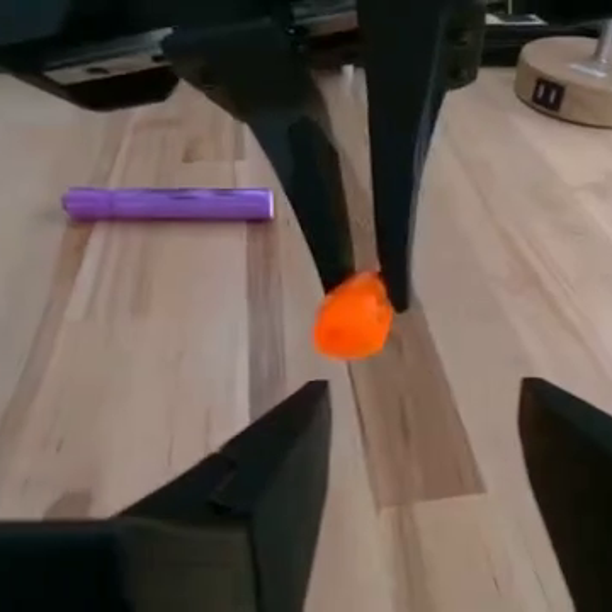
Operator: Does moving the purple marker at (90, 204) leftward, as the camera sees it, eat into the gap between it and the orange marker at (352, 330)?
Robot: no
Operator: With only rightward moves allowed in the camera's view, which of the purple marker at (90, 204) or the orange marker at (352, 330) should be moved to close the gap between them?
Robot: the purple marker
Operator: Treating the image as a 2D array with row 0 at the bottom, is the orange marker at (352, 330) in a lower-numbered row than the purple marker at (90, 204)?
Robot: yes
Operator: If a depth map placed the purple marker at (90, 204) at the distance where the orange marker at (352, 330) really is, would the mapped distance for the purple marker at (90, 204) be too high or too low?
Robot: too low
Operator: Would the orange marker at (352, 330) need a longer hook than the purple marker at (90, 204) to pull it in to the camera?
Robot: no
